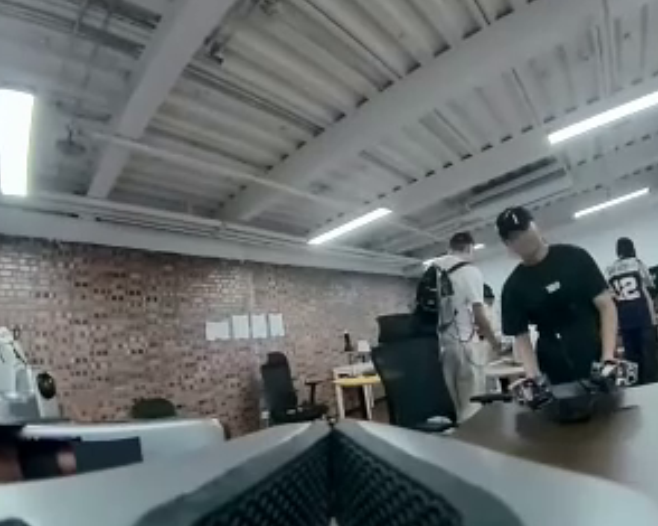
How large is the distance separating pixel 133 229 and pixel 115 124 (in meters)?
1.707

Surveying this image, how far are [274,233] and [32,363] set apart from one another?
3007 millimetres

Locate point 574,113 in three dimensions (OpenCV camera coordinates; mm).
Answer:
(2546, -1548, 2873)

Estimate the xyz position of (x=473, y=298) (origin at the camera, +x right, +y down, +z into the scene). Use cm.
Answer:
(96.9, 24.3, 215.9)

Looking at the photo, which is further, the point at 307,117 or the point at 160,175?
the point at 160,175

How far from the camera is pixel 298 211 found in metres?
4.617

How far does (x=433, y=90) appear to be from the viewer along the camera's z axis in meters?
2.210

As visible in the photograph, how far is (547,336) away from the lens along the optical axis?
1.353 m

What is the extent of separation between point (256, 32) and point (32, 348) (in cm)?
325.1

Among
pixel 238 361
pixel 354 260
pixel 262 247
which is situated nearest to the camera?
pixel 238 361

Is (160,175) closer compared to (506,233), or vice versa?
(506,233)

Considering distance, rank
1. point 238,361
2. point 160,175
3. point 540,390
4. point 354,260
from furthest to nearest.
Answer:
point 354,260 > point 238,361 > point 160,175 > point 540,390

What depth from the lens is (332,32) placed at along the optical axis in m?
1.938

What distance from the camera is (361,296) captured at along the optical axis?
19.906 feet

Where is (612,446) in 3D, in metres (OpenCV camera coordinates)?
(0.712, 0.467, 0.643)

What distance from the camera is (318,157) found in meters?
2.972

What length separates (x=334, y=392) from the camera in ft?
16.229

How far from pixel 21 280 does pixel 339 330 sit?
433.4cm

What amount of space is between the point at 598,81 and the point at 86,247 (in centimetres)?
529.6

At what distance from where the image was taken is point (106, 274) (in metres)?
3.165

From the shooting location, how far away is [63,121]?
2.194 metres

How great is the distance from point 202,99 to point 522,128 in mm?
3195

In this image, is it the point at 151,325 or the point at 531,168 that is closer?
the point at 151,325
